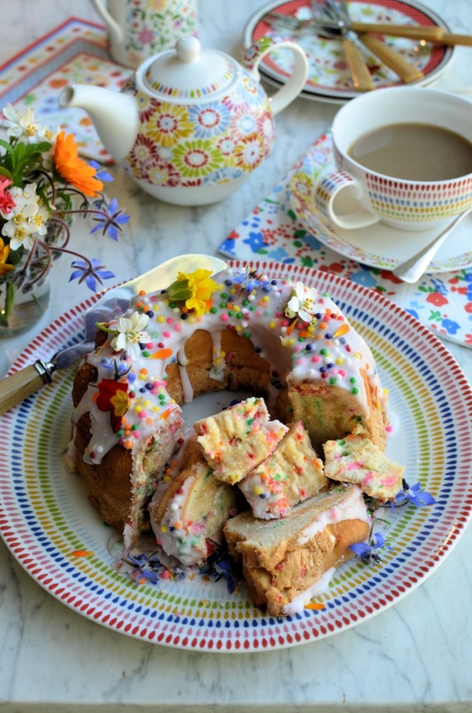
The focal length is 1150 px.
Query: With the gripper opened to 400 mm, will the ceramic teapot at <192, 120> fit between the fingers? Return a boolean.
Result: true
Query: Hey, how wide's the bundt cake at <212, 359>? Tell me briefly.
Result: Close to 221 mm.
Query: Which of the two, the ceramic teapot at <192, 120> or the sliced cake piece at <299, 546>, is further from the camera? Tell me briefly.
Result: The ceramic teapot is deeper.
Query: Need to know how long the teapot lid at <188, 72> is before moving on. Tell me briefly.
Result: That's around 86 mm.
